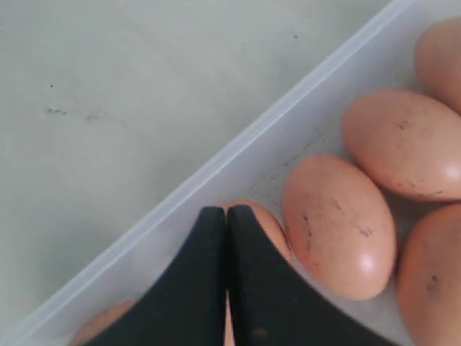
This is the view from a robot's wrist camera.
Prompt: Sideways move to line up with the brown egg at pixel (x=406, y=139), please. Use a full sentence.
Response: Seen from the wrist camera, the brown egg at pixel (x=406, y=139) is offset from the fingertips by 6.9 centimetres to the right.

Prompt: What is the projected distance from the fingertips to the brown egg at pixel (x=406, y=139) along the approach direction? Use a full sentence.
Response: Measured along the approach axis, the fingertips are short of the brown egg at pixel (x=406, y=139) by 4.9 centimetres.

